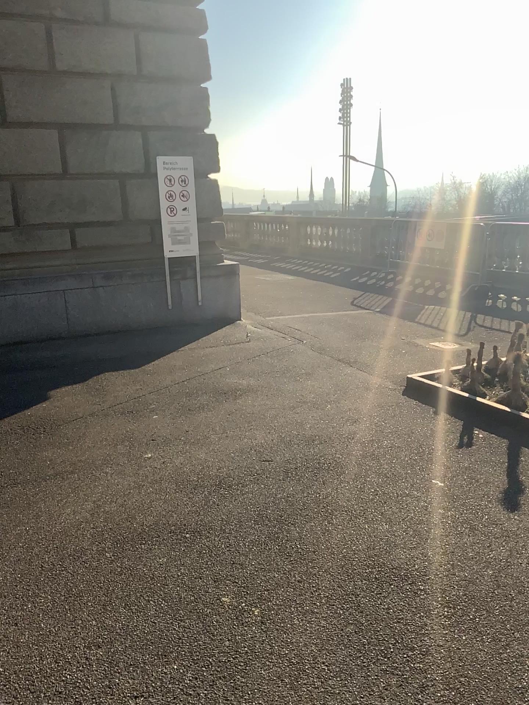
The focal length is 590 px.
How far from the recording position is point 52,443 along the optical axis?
12.2 ft

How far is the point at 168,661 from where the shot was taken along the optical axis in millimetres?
1949

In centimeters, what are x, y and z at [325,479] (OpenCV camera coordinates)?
(34, 74, 324)

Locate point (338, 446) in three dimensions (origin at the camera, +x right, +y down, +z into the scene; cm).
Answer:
(48, 64, 371)

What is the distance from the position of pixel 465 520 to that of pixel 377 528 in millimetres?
443

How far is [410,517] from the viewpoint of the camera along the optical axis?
282 centimetres

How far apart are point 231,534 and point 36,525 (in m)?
0.94

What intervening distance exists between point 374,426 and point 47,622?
99.1 inches

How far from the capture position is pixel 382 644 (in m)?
2.01

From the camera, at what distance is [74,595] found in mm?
2289

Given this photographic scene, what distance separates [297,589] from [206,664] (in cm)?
50

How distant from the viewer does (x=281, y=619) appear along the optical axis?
2.13 metres

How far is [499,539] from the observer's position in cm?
262

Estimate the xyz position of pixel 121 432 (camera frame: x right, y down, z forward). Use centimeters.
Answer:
(-94, 58, 389)

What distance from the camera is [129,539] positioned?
2664 millimetres

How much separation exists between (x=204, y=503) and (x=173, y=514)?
177 mm

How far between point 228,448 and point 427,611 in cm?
174

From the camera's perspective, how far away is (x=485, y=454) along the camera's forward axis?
3.56 metres
